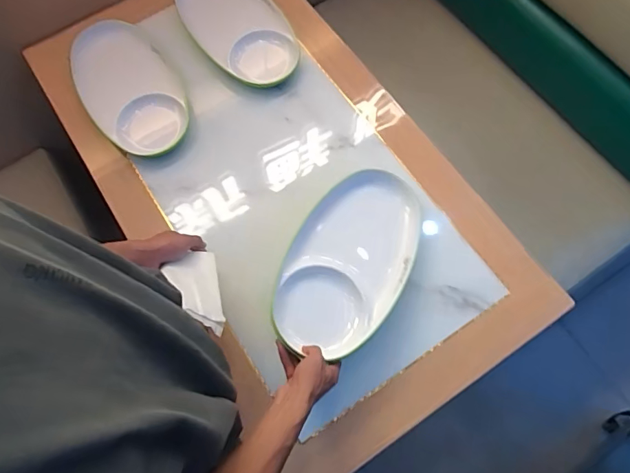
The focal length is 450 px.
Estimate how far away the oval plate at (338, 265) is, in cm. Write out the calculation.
Edges: (395, 175), (296, 355)
True size: about 33.7 cm
Apparent size = sqrt((395 - 296)^2 + (355 - 175)^2) = 205 px
Depth = focal length * true size / apparent size = 450 * 33.7 / 205 = 74.0 cm
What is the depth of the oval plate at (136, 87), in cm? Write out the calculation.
Edges: (82, 30), (172, 148)
True size: about 30.2 cm
Apparent size = sqrt((172 - 82)^2 + (148 - 30)^2) = 148 px
Depth = focal length * true size / apparent size = 450 * 30.2 / 148 = 91.8 cm
